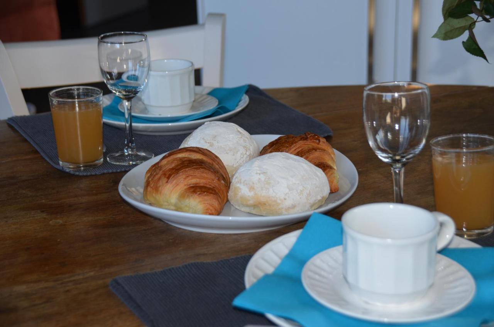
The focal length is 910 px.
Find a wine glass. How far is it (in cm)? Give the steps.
Pixel: (125, 82)
Edges: (121, 31), (130, 164)
Size in the image = sqrt((130 - 121)^2 + (164 - 31)^2) = 133 px
Actual size ≈ 16.6 cm
Distance from the camera = focal length * actual size / size in the image = 910 * 16.6 / 133 = 113.6 cm
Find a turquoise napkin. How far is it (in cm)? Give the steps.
Pixel: (218, 93)
Edges: (102, 116), (241, 98)
Size in the image = sqrt((241 - 102)^2 + (116 - 98)^2) = 140 px
Actual size ≈ 20.0 cm
Distance from the camera = focal length * actual size / size in the image = 910 * 20.0 / 140 = 130.0 cm
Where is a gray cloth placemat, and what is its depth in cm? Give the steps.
Pixel: (113, 137)
Edges: (24, 137), (328, 127)
Size in the image = sqrt((328 - 24)^2 + (137 - 127)^2) = 304 px
Actual size ≈ 42.0 cm
Distance from the camera = focal length * actual size / size in the image = 910 * 42.0 / 304 = 125.7 cm
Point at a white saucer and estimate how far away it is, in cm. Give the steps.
Pixel: (418, 310)
Edges: (303, 284), (472, 297)
Size in the image = sqrt((472 - 303)^2 + (297 - 284)^2) = 169 px
Actual size ≈ 14.3 cm
Distance from the camera = focal length * actual size / size in the image = 910 * 14.3 / 169 = 77.0 cm
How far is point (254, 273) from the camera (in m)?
0.820
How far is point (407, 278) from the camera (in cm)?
75.5
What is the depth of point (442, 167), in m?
0.927
